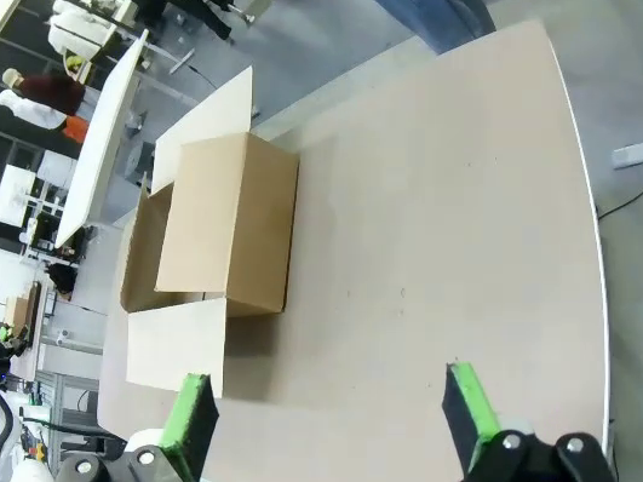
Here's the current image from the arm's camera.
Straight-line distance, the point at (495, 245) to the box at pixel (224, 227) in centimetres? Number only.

34.4

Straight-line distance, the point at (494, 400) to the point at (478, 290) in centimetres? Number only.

11.0

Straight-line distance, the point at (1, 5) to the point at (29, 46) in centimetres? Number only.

77.9

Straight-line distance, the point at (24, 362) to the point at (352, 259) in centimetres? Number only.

236.6

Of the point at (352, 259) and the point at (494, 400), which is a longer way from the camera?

point at (352, 259)

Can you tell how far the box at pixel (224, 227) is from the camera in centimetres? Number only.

57.7

